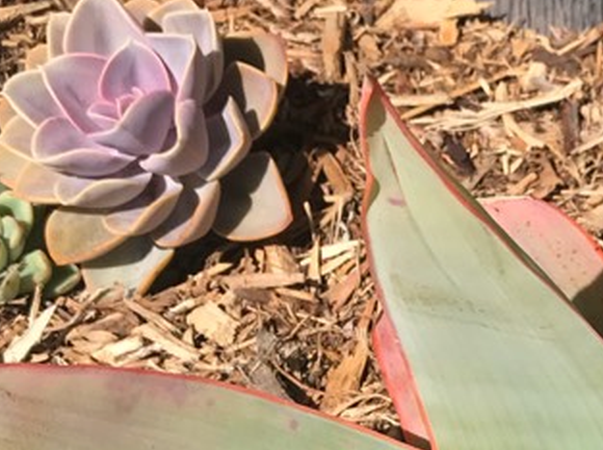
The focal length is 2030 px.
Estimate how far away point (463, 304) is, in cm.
70.4
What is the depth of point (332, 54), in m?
1.018
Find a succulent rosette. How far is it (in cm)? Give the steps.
Location: (143, 137)
Edge pixels: (12, 187), (286, 75)
Apparent size = sqrt((286 - 12)^2 + (187 - 75)^2) = 296 px
Real size ≈ 13.3 cm
Depth = focal length * real size / apparent size = 2030 * 13.3 / 296 = 91.2 cm
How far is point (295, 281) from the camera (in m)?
0.960
